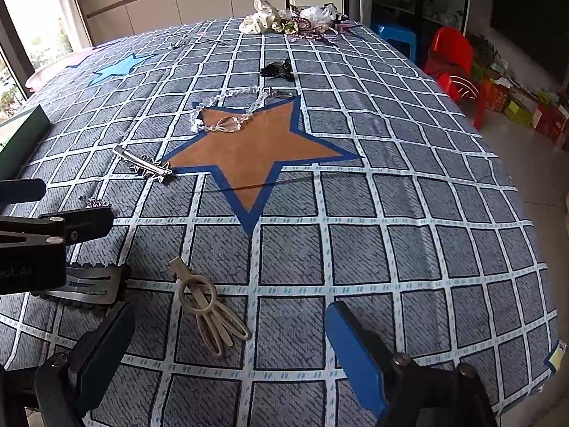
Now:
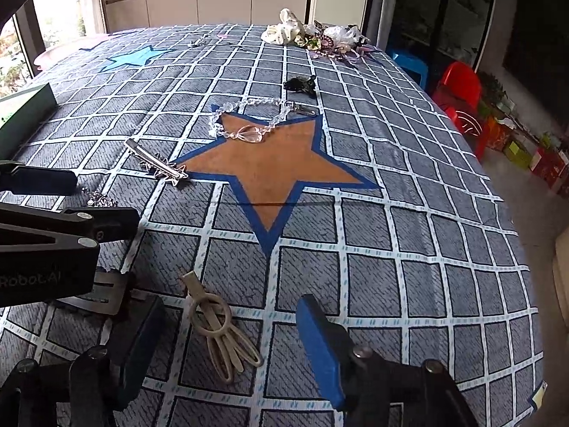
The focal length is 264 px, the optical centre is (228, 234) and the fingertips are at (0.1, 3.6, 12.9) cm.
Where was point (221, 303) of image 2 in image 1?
[207, 283]
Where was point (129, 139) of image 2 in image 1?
[118, 146]
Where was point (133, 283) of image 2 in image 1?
[128, 274]
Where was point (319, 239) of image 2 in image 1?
[300, 213]
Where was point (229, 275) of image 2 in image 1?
[214, 257]
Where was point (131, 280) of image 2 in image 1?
[125, 271]
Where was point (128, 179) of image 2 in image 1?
[119, 183]
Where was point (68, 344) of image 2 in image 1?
[77, 336]
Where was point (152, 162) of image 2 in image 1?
[139, 164]
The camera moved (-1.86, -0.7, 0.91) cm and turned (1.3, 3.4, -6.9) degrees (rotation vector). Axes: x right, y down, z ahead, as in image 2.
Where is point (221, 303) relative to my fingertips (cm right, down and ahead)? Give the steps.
Same point in image 1: (207, 283)
Lens distortion: small
With the camera's turn undone = (207, 283) rotated by (-1.3, -3.4, 6.9) degrees = (185, 286)
Parallax in x = 185 - 221 = -36 px
Pixels from centre = 185 - 228 = -43 px
Depth = (focal length * move right - pixels from centre * move ahead) / parallax = (264 * (-1.86) - (-43) * 0.91) / (-36) = (-491.04 - (-39.13)) / (-36) = -451.91 / (-36) = 12.6 cm
Right of the camera = (x - centre x) * depth / focal length = (221 - 228) * 12.6 / 264 = -0.3 cm
Down from the camera = (y - centre y) * depth / focal length = (303 - 234) * 12.6 / 264 = 3.3 cm
Offset = (right, down, depth) - fingertips = (-0.3, 3.3, 12.6) - (0.1, 3.6, 12.9) = (-0.4, -0.3, -0.3) cm
Is that point where the fingertips would close? yes
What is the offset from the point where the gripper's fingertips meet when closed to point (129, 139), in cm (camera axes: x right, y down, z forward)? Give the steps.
Same point in image 1: (118, 146)
Lens distortion: too large to triangulate
Depth ~ 18.6 cm
Right of the camera ~ -7.7 cm
Down from the camera ~ -7.4 cm
Offset = (right, down, depth) - fingertips = (-7.7, -7.4, 18.6) - (0.1, 3.6, 12.9) = (-7.8, -11.0, 5.7) cm
Is that point where the fingertips would close? no
